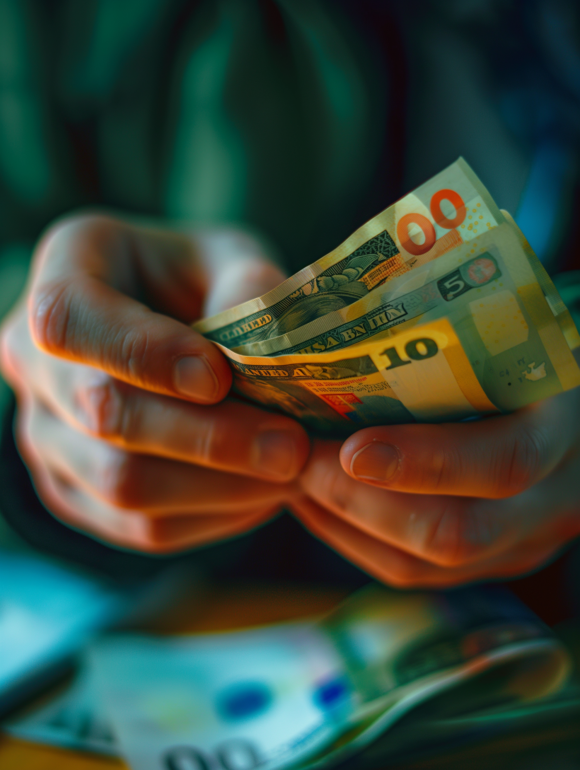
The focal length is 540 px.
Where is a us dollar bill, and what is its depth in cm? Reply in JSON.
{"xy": [367, 257], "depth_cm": 15.6}
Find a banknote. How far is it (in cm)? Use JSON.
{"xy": [426, 296], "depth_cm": 14.8}
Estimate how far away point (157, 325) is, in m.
0.158
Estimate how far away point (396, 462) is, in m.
0.147
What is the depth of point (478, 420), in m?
0.160
